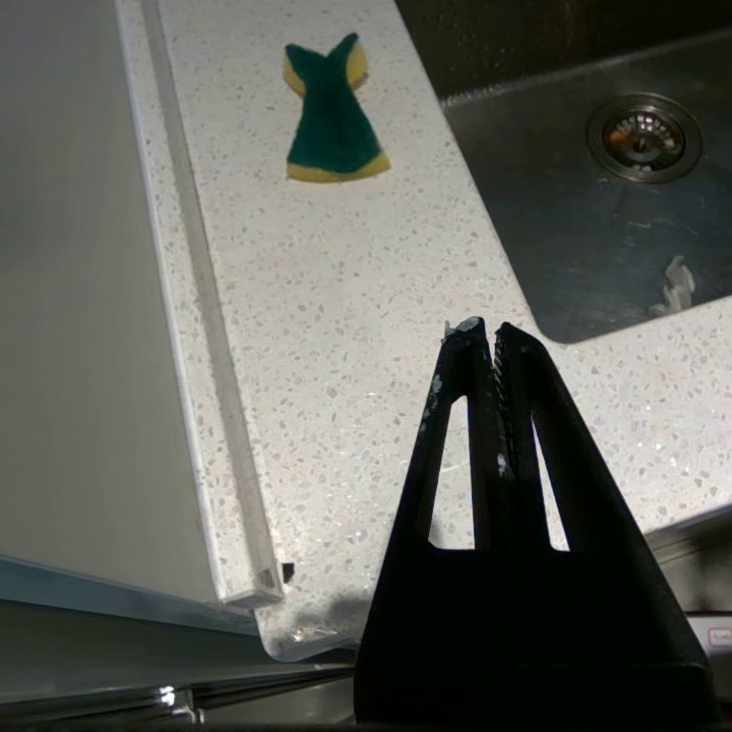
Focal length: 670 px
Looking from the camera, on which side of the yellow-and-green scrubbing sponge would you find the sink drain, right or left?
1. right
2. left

1

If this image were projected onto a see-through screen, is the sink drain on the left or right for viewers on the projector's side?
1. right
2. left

1

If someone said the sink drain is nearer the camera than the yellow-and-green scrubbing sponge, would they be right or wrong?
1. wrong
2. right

1

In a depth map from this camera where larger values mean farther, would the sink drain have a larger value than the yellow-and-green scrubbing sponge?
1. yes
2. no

1

